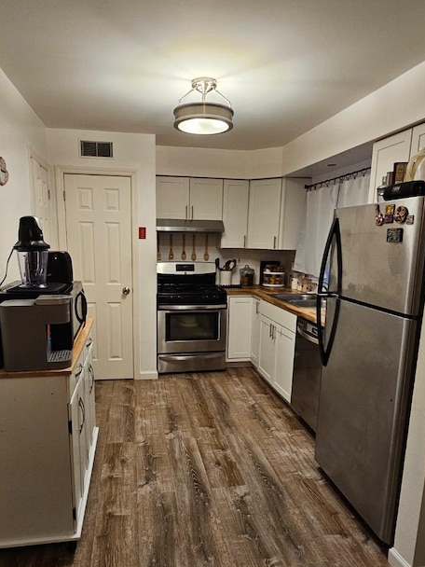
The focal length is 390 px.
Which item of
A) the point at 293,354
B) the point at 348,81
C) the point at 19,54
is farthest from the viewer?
the point at 293,354

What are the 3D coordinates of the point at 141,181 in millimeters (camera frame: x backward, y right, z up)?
(-3811, -696, 968)

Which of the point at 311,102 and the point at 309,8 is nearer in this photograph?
the point at 309,8

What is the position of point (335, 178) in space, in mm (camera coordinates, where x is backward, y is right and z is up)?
(-3839, 1151, 973)

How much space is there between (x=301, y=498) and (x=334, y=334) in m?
0.98

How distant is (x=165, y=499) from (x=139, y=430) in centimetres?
84

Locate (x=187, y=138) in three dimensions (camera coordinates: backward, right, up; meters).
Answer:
(-3.93, -0.25, 1.40)

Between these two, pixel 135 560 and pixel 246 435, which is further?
pixel 246 435

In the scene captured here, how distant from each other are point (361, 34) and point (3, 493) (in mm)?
2699

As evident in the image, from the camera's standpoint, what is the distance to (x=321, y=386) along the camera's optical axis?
7.92ft

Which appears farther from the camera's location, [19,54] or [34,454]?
[19,54]

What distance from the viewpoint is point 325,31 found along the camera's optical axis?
76.9 inches

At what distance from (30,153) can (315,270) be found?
9.16 feet

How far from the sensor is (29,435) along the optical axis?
1.64 meters

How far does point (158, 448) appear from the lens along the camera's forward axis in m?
2.67

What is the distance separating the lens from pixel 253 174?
4452 mm

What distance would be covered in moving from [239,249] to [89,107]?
2.35m

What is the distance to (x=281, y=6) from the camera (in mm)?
1748

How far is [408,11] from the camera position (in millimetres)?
1799

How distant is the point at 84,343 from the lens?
2101 mm

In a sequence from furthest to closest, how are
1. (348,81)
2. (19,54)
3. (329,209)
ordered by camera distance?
(329,209) → (348,81) → (19,54)

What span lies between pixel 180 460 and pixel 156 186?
2.76m

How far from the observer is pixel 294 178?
436 cm
